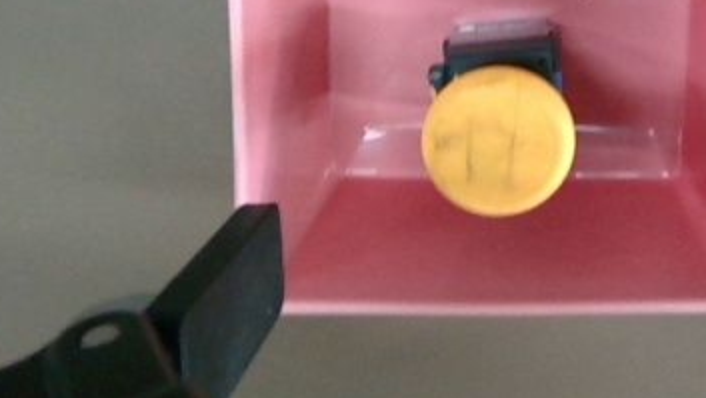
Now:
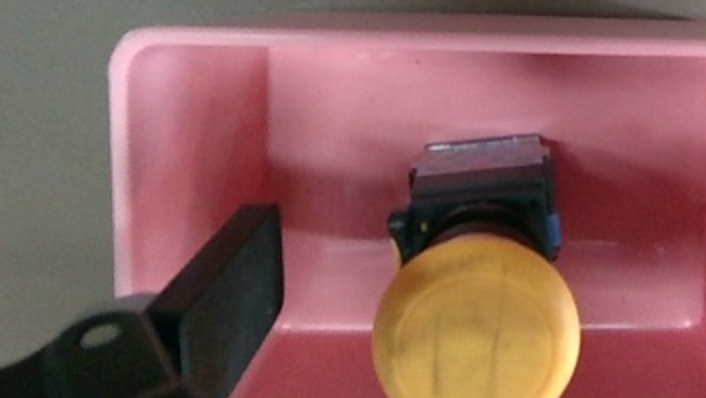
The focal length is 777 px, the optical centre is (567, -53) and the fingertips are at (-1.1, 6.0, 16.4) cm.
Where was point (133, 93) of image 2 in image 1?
out of view
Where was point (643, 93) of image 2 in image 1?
out of view
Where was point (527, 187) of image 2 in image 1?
[536, 49]
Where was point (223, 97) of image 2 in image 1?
out of view
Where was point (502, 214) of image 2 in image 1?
[517, 62]
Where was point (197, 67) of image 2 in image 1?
out of view
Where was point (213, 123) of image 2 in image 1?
out of view
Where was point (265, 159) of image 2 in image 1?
[328, 37]
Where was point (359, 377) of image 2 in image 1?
[404, 205]
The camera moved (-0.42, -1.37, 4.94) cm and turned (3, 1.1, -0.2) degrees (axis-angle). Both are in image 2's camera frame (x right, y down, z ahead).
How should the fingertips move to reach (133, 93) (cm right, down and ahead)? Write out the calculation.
In image 1: out of view, so can't triangulate
Depth by eye: about 14.4 cm
Right of the camera = (x - centre x) * depth / focal length = (133 - 567) * 14.4 / 777 = -8.0 cm
Down from the camera = (y - centre y) * depth / focal length = (93 - (-53)) * 14.4 / 777 = 2.7 cm
Offset = (right, down, depth) - fingertips = (-8.0, 2.7, 14.4) - (-1.1, 6.0, 16.4) = (-6.9, -3.3, -2.0) cm
If I closed now, would that point be between the fingertips? no
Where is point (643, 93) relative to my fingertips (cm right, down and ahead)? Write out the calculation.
In image 1: out of view, so can't triangulate
Depth by eye: about 22.2 cm
Right of the camera = (x - centre x) * depth / focal length = (643 - 567) * 22.2 / 777 = 2.2 cm
Down from the camera = (y - centre y) * depth / focal length = (93 - (-53)) * 22.2 / 777 = 4.2 cm
Offset = (right, down, depth) - fingertips = (2.2, 4.2, 22.2) - (-1.1, 6.0, 16.4) = (3.3, -1.8, 5.8) cm
If I closed now, would that point be between the fingertips? no
